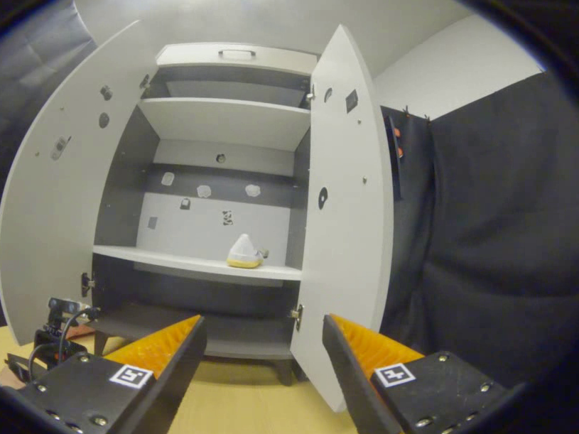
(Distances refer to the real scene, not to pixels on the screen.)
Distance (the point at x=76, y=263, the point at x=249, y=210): 56 centimeters
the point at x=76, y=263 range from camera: 29 centimeters
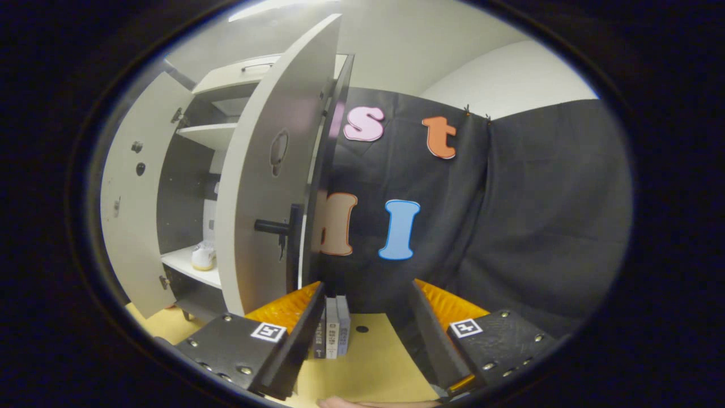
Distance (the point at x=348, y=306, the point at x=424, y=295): 90 centimeters
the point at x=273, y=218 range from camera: 17 centimeters
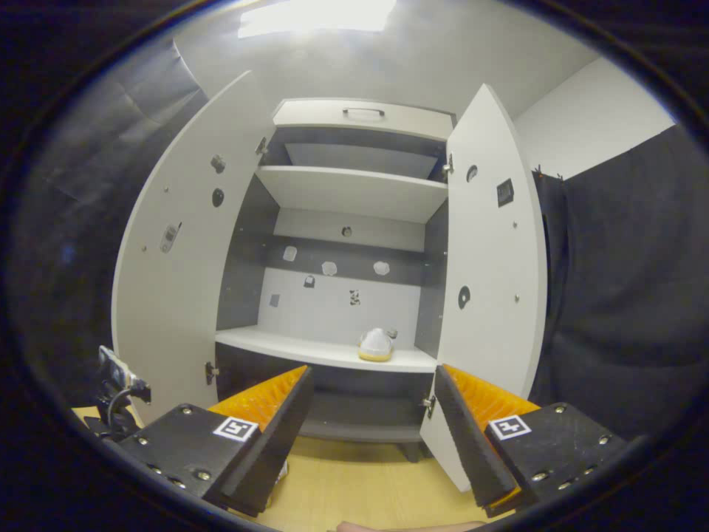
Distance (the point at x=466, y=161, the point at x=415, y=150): 25 centimeters
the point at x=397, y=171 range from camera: 74 centimeters
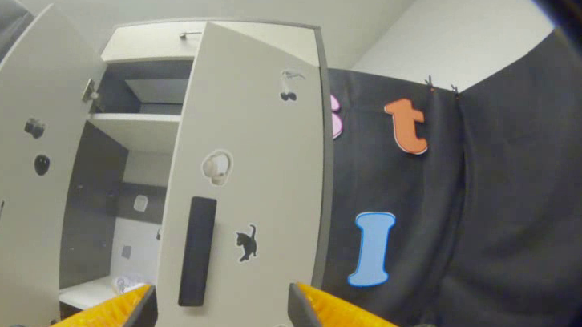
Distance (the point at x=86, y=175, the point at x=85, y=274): 29 centimeters
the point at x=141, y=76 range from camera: 54 centimeters
